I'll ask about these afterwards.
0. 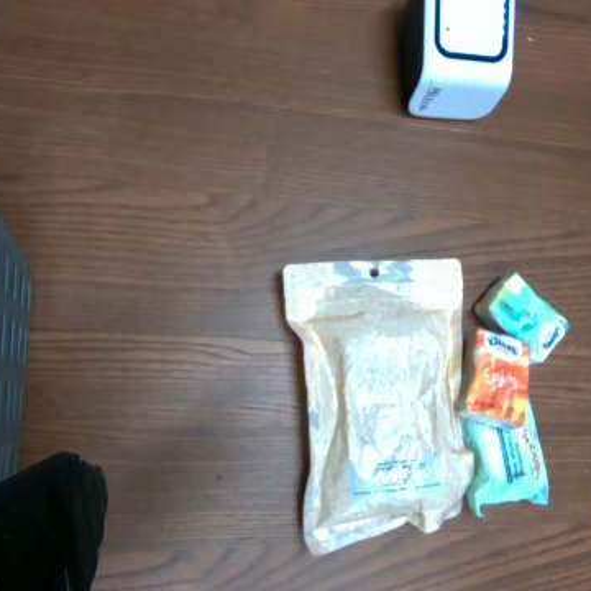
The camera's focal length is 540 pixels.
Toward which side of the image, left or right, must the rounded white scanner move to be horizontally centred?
left
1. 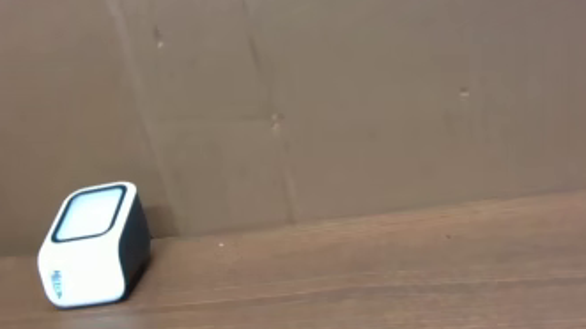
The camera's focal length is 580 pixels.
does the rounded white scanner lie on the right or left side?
left
